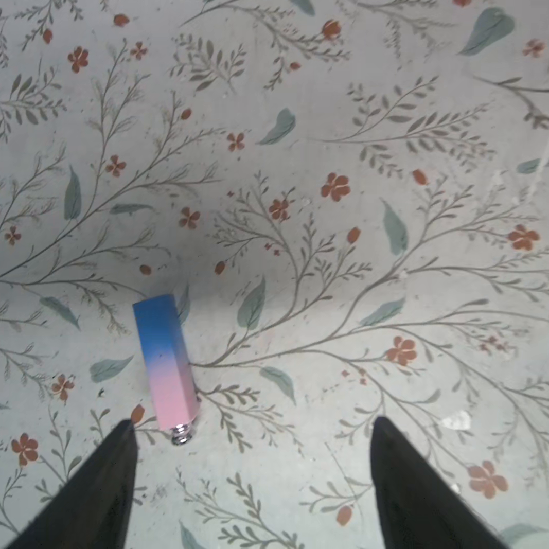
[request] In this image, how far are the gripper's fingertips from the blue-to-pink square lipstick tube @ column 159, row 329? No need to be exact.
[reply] 114 mm
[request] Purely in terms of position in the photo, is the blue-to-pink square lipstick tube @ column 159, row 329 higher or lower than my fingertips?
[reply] higher
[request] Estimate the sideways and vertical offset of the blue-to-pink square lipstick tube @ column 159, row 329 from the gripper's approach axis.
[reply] 51 mm to the left and 43 mm down
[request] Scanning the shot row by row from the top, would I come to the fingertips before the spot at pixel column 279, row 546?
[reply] yes
